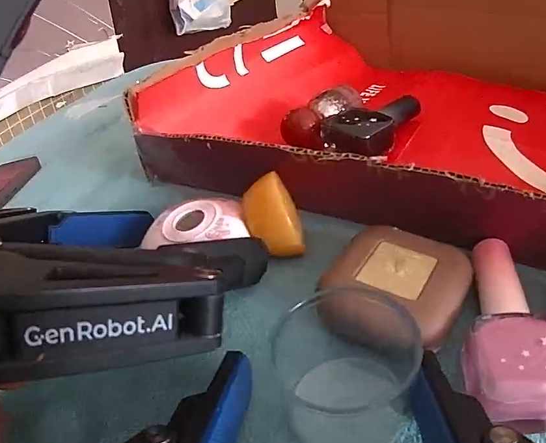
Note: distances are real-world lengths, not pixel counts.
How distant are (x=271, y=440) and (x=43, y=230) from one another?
0.12 m

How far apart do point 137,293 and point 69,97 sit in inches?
36.09

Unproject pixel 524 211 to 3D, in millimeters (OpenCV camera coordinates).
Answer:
(87, -5, 119)

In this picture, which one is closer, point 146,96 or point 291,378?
point 291,378

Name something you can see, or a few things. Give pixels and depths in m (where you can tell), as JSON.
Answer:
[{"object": "clear plastic cup", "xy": [347, 374]}, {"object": "brown compact", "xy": [395, 286], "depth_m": 0.126}, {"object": "pink nail polish bottle", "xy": [516, 367], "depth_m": 0.091}]

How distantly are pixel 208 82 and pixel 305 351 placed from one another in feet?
0.71

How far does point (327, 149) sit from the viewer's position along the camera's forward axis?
0.761ft

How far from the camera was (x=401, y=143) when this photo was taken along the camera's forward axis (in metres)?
0.23

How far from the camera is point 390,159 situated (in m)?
0.22

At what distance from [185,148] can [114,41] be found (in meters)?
0.86

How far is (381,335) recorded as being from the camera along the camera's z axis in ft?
0.39

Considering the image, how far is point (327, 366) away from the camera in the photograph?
0.411ft

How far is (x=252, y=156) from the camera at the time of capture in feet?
0.59

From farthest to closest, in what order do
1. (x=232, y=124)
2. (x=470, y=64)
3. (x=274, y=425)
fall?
(x=470, y=64) > (x=232, y=124) > (x=274, y=425)

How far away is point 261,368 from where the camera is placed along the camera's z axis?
129 mm

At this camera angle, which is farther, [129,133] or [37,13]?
[37,13]

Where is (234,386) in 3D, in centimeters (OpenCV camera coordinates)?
(-1.1, 4.3, 9.9)

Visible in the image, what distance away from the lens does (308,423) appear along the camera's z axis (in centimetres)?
9.4
